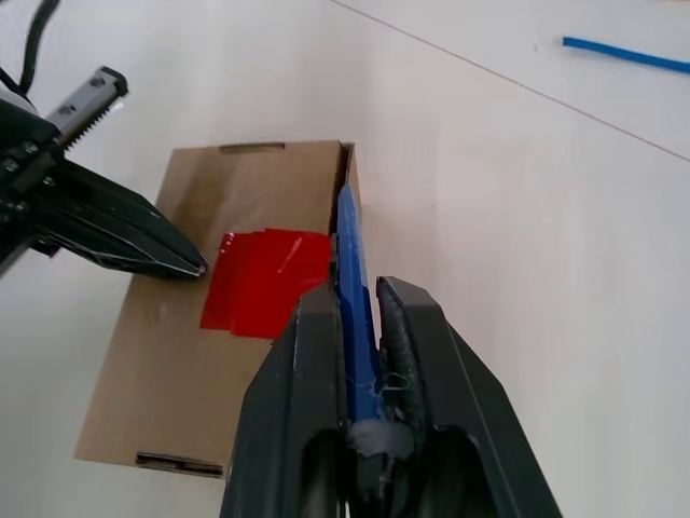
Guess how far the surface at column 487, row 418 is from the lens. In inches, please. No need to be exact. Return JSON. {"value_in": 2}
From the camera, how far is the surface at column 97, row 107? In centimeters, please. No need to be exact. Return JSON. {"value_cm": 18}
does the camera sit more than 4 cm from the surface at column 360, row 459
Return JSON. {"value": true}
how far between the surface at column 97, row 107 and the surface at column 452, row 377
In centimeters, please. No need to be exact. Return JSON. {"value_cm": 19}
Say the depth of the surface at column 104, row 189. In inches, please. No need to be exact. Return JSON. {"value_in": 7}
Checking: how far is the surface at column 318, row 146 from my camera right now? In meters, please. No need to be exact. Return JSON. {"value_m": 0.19}
